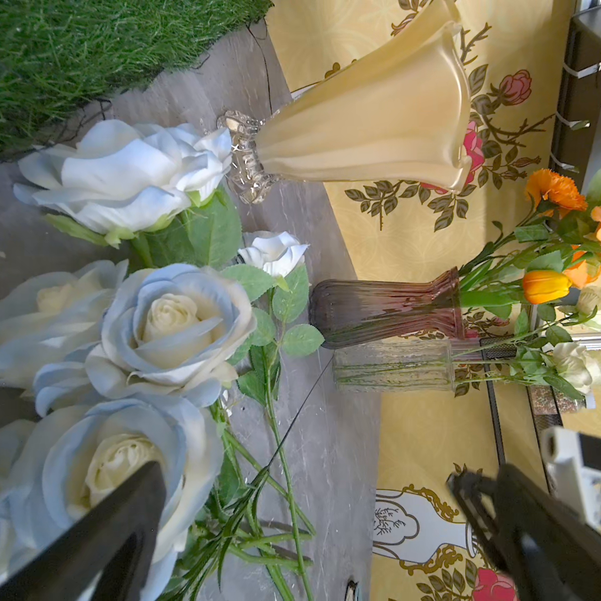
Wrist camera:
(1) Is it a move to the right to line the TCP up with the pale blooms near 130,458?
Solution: No
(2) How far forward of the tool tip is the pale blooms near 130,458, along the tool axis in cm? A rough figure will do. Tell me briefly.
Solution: 3 centimeters along the approach axis.
